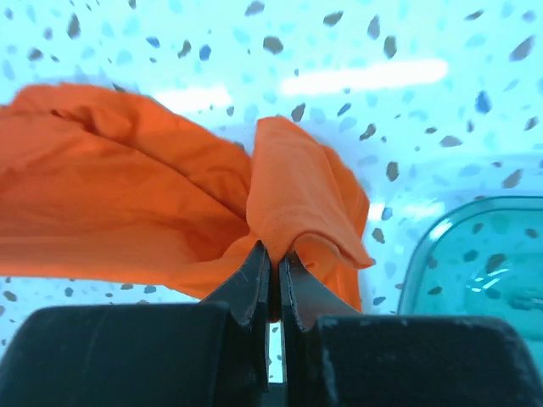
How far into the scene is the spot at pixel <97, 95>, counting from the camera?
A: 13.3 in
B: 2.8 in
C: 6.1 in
A
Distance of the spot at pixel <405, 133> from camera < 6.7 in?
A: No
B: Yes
A
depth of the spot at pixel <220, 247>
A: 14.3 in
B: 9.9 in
A
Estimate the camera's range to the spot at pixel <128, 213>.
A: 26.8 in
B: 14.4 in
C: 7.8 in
B
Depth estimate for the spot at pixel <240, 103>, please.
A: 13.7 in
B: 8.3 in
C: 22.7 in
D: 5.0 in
A
